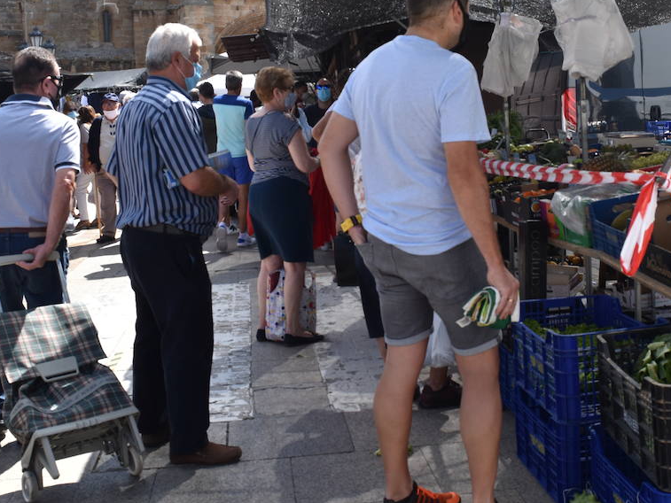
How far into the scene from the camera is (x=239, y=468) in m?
4.10

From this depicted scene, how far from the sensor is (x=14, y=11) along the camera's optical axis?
4441cm

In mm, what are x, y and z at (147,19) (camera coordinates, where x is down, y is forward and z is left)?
(-9610, 36900, 7730)

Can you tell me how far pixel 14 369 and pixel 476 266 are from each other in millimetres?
2084

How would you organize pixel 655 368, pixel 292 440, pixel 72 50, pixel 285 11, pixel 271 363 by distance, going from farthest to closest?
pixel 72 50
pixel 285 11
pixel 271 363
pixel 292 440
pixel 655 368

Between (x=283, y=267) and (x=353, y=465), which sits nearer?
(x=353, y=465)

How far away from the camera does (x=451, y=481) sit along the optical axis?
12.5 ft

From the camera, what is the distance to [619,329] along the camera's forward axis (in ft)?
11.5

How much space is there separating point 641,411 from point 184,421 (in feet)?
6.75

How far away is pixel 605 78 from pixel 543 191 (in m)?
5.61

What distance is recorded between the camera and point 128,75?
82.6ft

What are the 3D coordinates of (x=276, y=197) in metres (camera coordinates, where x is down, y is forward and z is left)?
(-0.35, 5.76, 0.38)

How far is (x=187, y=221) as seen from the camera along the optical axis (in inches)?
155

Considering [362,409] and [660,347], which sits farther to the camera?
[362,409]

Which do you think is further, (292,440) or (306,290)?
(306,290)

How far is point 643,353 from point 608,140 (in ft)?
14.9

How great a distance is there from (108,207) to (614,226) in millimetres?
8614

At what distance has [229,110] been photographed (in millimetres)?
8718

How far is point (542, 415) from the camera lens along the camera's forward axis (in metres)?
3.66

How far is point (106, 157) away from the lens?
11.3 meters

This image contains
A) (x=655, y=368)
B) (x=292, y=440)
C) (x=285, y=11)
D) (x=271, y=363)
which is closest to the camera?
(x=655, y=368)

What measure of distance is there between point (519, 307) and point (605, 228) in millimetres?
649

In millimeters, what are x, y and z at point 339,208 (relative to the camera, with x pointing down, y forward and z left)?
(-169, 3486, -16)
